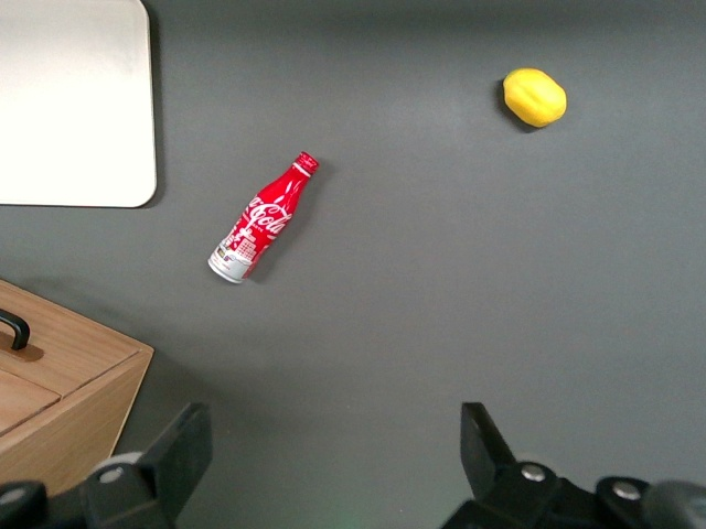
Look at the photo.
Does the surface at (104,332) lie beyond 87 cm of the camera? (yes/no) No
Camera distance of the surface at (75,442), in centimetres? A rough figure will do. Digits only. 48
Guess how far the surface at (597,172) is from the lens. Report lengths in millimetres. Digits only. 558
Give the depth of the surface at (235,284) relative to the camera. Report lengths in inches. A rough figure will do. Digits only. 23
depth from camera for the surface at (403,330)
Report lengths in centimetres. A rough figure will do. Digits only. 59
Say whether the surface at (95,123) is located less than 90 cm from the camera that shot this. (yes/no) Yes
